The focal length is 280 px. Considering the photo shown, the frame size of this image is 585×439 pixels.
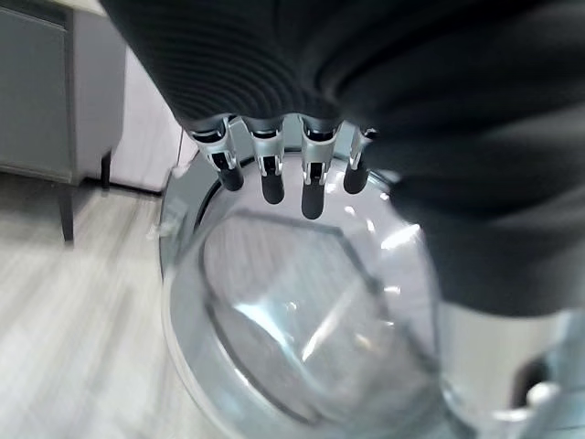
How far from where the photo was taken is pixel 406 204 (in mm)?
82

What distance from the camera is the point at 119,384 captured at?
0.55 metres

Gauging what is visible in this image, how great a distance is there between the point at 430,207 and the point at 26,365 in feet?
2.38

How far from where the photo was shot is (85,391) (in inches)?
20.52

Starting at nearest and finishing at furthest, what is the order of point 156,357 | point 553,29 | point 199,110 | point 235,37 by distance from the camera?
point 553,29 < point 235,37 < point 199,110 < point 156,357

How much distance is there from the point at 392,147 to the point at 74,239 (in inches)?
37.62

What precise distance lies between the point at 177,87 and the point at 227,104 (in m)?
0.01

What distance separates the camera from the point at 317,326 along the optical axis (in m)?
0.30

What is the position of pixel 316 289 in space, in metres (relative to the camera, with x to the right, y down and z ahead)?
(0.022, 0.056, 0.301)

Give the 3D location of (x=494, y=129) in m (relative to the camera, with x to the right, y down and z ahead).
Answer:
(0.038, -0.021, 0.054)

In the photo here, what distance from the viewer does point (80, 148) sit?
742 mm

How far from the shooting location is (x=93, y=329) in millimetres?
615

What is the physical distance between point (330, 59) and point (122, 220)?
1.02m

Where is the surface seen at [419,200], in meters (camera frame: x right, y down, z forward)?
(0.034, -0.010, 0.078)

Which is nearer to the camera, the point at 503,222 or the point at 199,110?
the point at 503,222

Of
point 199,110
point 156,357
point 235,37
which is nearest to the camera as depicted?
point 235,37

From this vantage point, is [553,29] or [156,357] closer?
[553,29]

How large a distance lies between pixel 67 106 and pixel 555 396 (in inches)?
35.44

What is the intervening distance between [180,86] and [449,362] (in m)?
0.12

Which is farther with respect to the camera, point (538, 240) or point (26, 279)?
point (26, 279)

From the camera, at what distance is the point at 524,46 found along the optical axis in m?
0.04

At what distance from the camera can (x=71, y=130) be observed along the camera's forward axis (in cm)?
68.8

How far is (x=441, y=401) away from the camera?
0.24 m
